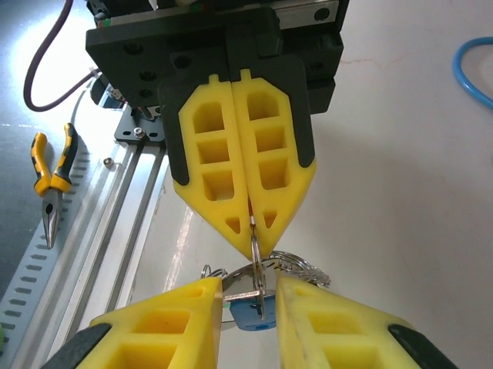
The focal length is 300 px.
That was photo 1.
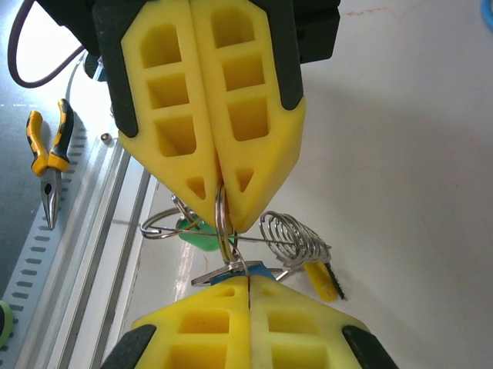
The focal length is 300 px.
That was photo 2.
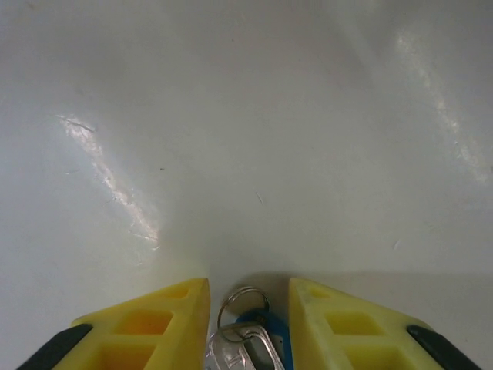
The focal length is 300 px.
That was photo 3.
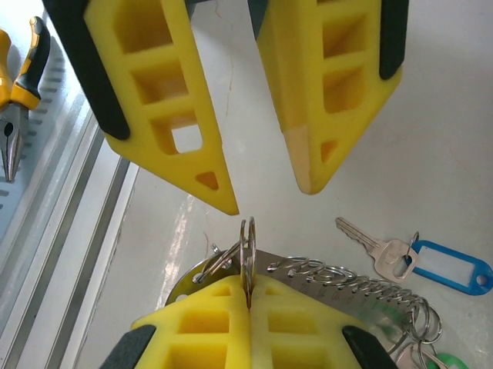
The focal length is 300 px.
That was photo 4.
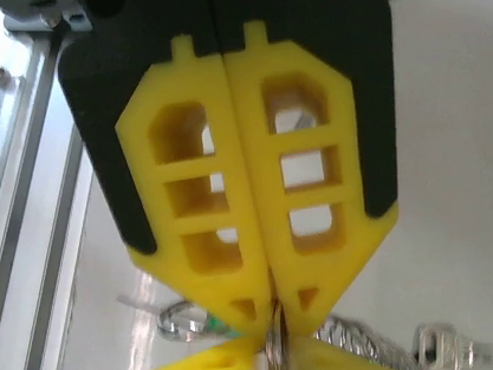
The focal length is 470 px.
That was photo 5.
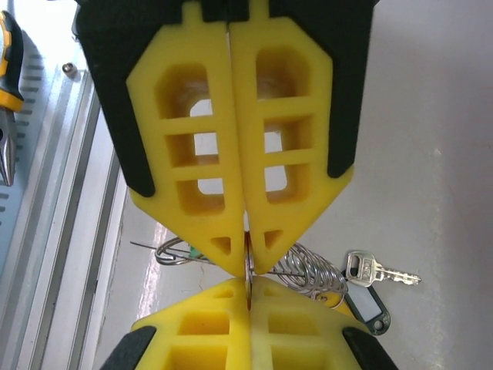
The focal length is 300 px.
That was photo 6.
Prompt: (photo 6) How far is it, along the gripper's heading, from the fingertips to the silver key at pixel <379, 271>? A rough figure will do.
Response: Roughly 10 centimeters.

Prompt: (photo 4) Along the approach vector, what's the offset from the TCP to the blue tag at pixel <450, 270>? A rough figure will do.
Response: Roughly 7 centimeters.

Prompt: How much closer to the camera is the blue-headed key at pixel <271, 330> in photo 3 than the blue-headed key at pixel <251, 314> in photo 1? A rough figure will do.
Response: 2 centimeters.

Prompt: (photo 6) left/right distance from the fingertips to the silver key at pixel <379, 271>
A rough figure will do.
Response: 10 centimeters to the right.

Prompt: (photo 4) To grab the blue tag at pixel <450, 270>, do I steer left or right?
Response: Right.

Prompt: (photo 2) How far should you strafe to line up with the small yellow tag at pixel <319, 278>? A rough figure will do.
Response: 6 centimeters to the right.

